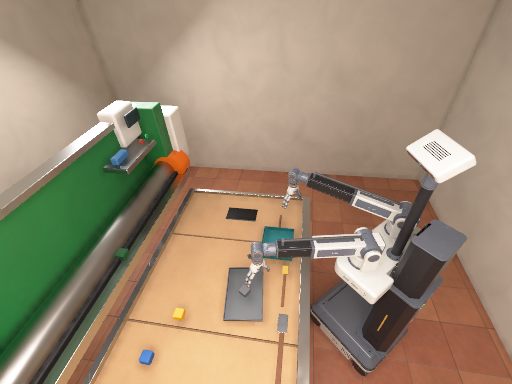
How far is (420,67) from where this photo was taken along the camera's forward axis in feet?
8.82

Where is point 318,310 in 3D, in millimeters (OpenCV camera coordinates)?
(484, 917, 2014)

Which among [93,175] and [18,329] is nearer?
[18,329]

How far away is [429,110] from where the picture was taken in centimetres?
294.5

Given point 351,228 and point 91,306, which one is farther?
point 351,228

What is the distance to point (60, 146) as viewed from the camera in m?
2.73

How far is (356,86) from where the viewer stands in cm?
290.5

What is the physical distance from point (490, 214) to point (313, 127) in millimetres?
1945

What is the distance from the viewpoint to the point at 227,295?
60.89 inches

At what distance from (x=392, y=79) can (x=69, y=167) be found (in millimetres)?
3044

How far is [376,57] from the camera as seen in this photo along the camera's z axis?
2.69 m

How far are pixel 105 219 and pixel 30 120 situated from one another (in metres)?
1.52

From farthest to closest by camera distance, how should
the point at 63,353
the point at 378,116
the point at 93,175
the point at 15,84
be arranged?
the point at 378,116 → the point at 15,84 → the point at 93,175 → the point at 63,353

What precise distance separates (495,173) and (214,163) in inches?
124.33

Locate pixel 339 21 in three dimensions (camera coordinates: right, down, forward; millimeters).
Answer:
(818, -1670, 2549)

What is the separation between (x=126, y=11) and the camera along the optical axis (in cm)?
278.9

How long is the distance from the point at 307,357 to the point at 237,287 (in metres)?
0.53

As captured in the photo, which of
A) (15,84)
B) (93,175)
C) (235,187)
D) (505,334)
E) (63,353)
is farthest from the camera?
(235,187)

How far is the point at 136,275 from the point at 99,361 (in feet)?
4.41

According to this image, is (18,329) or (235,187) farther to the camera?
(235,187)

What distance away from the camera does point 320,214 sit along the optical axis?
311.0cm

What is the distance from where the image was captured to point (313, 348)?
79.17 inches

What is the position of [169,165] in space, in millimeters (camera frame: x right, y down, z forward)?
(-721, -221, 2171)
